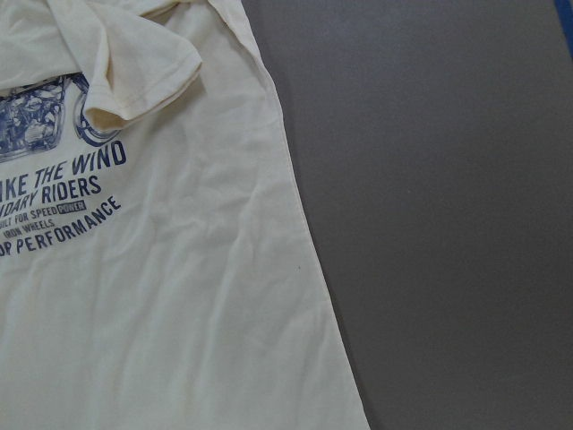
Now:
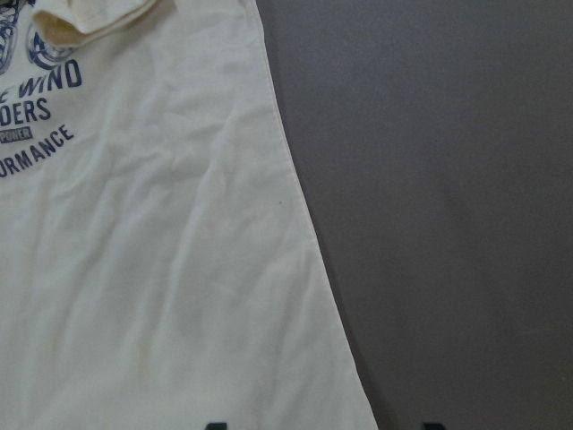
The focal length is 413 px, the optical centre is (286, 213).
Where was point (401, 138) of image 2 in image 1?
[402, 211]
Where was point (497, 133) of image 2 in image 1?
[484, 208]
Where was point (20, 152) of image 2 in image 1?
[76, 221]
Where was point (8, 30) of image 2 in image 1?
[57, 107]
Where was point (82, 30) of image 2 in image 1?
[126, 118]
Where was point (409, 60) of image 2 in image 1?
[410, 140]
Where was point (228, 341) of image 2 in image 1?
[258, 385]
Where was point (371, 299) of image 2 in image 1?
[375, 351]
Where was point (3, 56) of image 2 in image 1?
[53, 131]
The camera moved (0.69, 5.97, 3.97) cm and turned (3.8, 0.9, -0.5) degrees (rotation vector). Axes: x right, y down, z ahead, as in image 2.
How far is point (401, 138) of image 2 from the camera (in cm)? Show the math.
Match in image 1: (402, 211)
Lens distortion: small
Without the rotation = (402, 211) rotated by (-3.8, -0.9, 0.5) degrees = (395, 239)
Parallax in y = 239 - 138 = 101 px
Pixels from centre = 239 - 213 = 26 px
Depth = (focal length × move down - pixels from centre × move ahead) / parallax = (413 × 5.97 - 26 × 3.97) / 101 = (2465.61 - 103.22) / 101 = 2362.39 / 101 = 23.4 cm
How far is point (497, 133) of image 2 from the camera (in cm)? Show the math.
Match in image 1: (484, 208)
Lens distortion: small
Without the rotation = (484, 208) rotated by (-3.8, -0.9, 0.5) degrees = (476, 237)
Parallax in y = 237 - 133 = 104 px
Pixels from centre = 237 - 213 = 24 px
Depth = (focal length × move down - pixels from centre × move ahead) / parallax = (413 × 5.97 - 24 × 3.97) / 104 = (2465.61 - 95.28) / 104 = 2370.33 / 104 = 22.8 cm
